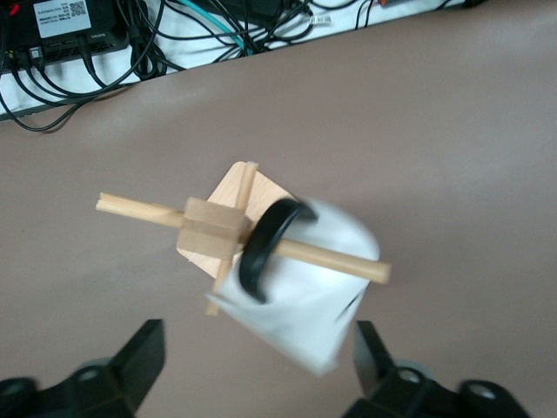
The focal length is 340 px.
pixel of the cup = (305, 305)
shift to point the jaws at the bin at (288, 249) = Bin not found
